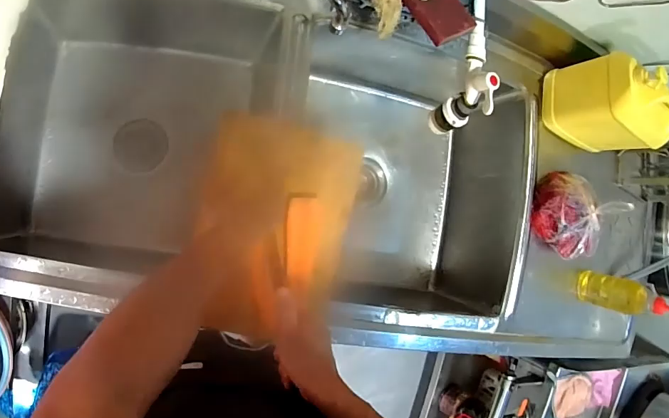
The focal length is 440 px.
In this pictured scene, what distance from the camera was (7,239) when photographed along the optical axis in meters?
0.704

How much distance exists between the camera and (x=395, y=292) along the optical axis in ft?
3.366

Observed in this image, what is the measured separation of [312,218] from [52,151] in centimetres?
58.1

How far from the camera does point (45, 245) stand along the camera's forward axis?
0.748 m

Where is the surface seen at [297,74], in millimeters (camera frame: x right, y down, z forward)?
(-50, -213, 675)

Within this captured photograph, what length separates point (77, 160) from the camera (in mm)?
792

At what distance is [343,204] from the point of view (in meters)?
0.671

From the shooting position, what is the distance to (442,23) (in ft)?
1.768

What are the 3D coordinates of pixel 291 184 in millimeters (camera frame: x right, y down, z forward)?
(-63, -36, 638)

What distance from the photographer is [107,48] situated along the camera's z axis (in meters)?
0.798

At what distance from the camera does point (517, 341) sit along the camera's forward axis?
0.814 metres

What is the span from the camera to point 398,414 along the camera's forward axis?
1.638 metres

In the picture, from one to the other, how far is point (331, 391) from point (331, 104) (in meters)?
0.712

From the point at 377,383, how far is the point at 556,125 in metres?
1.117

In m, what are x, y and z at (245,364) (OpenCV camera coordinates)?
(-0.107, 0.198, 0.524)
